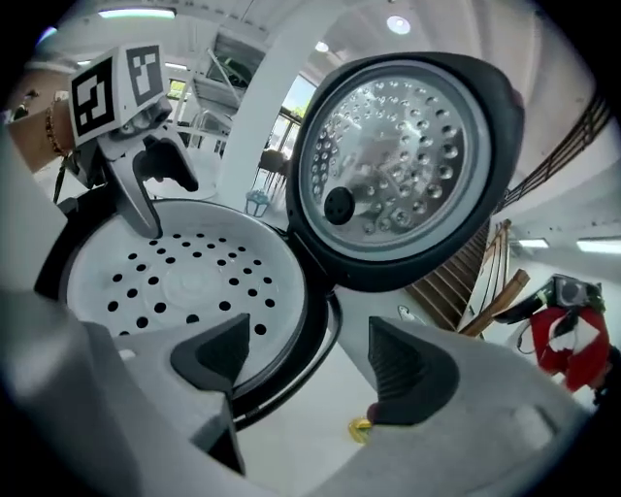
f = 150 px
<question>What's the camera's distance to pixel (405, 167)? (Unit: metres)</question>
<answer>0.104 m</answer>
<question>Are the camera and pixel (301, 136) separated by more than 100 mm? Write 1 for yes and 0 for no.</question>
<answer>1</answer>
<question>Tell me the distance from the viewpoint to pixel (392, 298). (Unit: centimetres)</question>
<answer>154.6 cm</answer>
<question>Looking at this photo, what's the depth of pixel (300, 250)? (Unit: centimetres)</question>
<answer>21.2 cm</answer>
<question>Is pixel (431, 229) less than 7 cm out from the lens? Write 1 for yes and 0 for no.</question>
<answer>0</answer>
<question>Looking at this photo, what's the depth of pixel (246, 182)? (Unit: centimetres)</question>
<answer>106.5 cm</answer>
